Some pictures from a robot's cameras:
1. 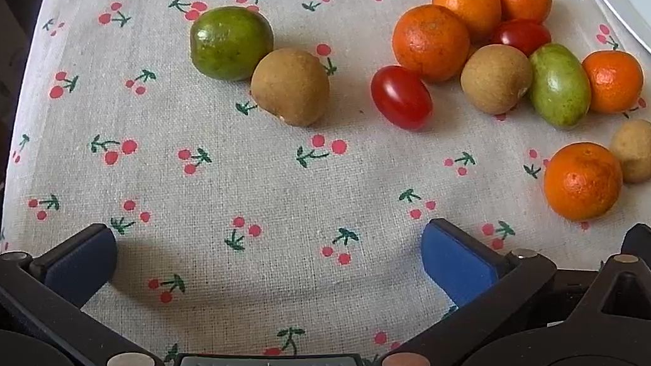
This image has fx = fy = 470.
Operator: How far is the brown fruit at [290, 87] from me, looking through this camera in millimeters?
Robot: ~160 millimetres
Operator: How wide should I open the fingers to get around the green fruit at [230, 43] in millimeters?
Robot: ~31 millimetres
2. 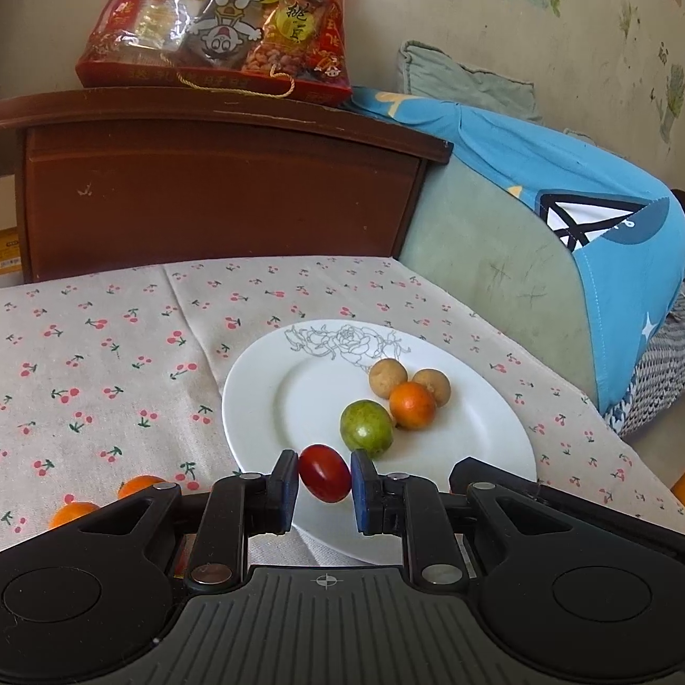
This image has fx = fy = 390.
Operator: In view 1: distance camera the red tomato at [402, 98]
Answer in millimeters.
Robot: ~165 millimetres
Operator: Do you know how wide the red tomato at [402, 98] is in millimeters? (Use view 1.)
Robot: ~26 millimetres
